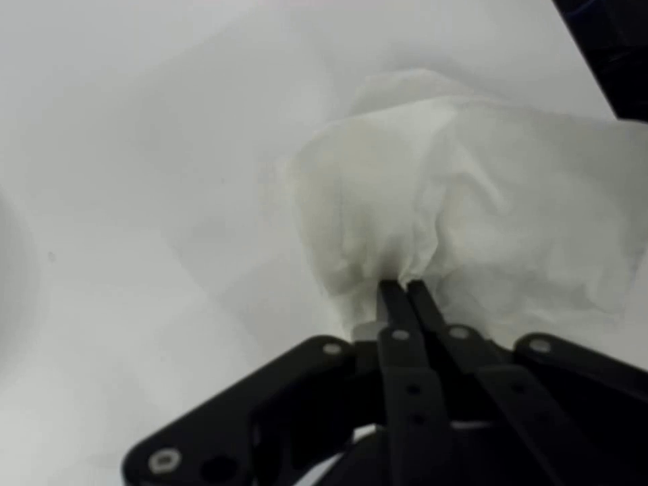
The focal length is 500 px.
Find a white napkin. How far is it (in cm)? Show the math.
Position in the image: (487, 196)
Endpoints: (287, 175), (638, 261)
Span in pixels = sqrt((638 - 287)**2 + (261 - 175)**2) = 361 px
True span ~ 12.6 cm
Distance = focal length * true span / span in pixels = 500 * 12.6 / 361 = 17.5 cm
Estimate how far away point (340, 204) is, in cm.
16.6
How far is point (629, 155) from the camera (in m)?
0.168
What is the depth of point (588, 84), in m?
0.199
